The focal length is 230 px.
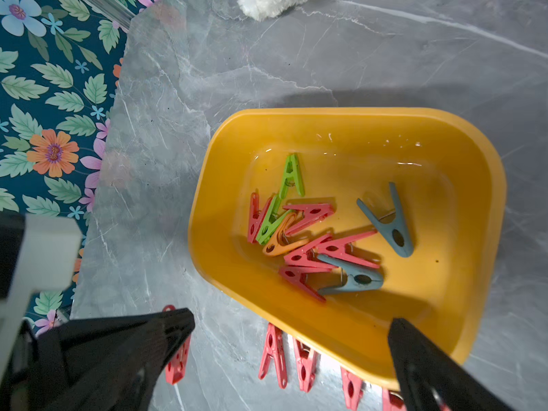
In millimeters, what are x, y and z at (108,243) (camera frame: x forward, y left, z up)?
(472, 346, -73)

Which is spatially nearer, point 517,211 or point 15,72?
point 517,211

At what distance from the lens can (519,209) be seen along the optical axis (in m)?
0.166

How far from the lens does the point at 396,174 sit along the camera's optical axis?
0.674ft

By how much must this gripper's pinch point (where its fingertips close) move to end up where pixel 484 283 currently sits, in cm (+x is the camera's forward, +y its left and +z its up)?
(2.7, -11.1, 1.1)

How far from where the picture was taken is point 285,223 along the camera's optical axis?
0.786 feet

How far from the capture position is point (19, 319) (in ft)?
0.291

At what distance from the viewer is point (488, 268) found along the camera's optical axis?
12.3 cm

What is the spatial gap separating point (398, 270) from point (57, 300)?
0.755 metres

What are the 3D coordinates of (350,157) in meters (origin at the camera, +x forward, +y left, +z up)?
(0.227, -0.075, 0.045)

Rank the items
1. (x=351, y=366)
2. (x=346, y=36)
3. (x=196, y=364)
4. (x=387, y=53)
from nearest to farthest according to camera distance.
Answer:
(x=351, y=366) < (x=387, y=53) < (x=346, y=36) < (x=196, y=364)

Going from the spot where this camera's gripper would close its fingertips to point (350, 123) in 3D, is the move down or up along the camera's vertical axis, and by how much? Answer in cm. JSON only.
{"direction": "up", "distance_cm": 11.0}

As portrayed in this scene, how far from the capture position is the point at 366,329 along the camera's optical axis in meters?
0.187

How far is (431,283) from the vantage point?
0.184 metres

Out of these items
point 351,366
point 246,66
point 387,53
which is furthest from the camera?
point 246,66

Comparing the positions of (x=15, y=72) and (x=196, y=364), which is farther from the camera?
(x=15, y=72)

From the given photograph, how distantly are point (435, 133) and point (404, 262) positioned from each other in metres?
0.097

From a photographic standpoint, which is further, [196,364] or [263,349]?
[196,364]

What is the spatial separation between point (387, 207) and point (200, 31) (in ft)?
1.378

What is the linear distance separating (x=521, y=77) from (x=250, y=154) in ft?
0.777

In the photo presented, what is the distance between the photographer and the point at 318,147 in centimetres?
24.2

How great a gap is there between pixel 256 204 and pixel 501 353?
8.90 inches

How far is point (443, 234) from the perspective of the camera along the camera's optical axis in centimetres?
18.4

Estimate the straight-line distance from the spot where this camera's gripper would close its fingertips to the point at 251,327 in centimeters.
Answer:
19.0

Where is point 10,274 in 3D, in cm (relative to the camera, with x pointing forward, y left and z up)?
(8.3, 9.8, -2.4)

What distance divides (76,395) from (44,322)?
2.407 ft

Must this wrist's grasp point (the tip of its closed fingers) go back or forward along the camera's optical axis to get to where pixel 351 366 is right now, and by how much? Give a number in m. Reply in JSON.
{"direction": "forward", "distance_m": 0.049}
